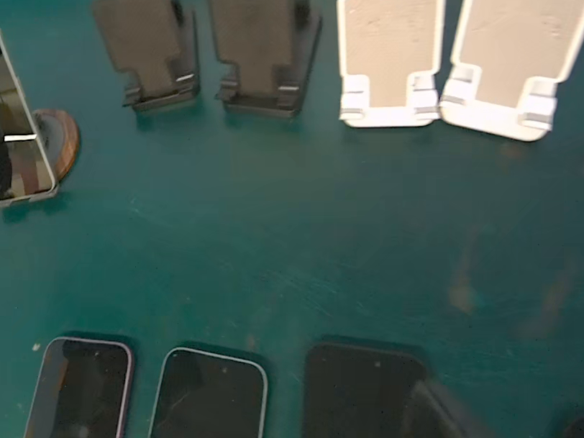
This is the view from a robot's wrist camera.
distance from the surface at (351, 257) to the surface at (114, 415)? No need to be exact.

Somewhere around 195 mm.

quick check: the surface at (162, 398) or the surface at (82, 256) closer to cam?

Should be the surface at (162, 398).

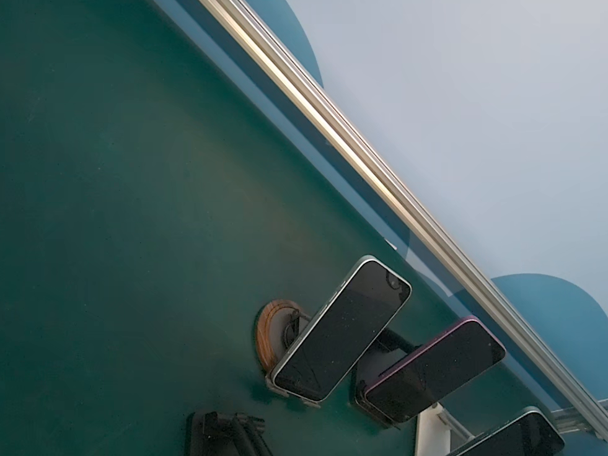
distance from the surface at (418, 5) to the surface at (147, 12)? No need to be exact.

Somewhere around 313 mm.

